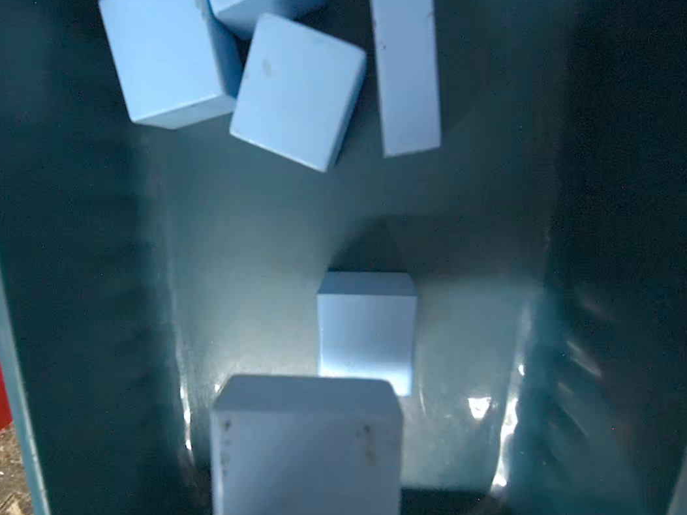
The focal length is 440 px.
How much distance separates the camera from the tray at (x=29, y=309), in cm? roughly 10.5 centimeters
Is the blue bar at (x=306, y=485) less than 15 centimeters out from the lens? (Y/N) Y
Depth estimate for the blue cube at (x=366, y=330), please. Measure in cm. roughly 13.3 centimeters
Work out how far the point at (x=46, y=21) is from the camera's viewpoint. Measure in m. roughly 0.112 meters
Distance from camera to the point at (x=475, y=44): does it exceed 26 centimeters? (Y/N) N
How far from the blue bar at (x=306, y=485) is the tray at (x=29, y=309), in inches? roughly 3.5 inches
